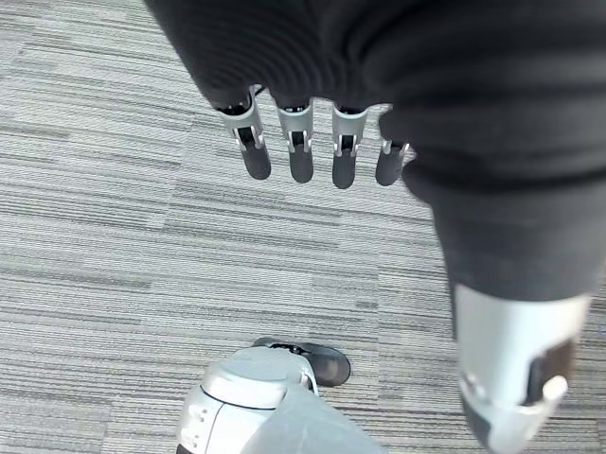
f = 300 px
- Point (438, 199) vs point (341, 420), which is nearer the lens?
A. point (438, 199)
B. point (341, 420)
- A. point (438, 199)
- What's the distance from my viewpoint to point (83, 19)?
A. 67.7 cm
B. 108.4 cm
- A. 67.7 cm
- Is point (298, 153) more than 36 cm from where the picture was taken?
A. Yes
B. No
- B. No
- Is point (497, 93) located more distant from the camera compared to point (148, 146)?
A. Yes
B. No
- B. No
- Report the point-to-point distance between point (341, 420) and point (497, 93).
A. 20.8 cm
B. 31.0 cm
C. 13.9 cm
- A. 20.8 cm
- how far apart point (465, 290) and point (148, 146)
A. 36.0 cm
B. 67.1 cm
- B. 67.1 cm
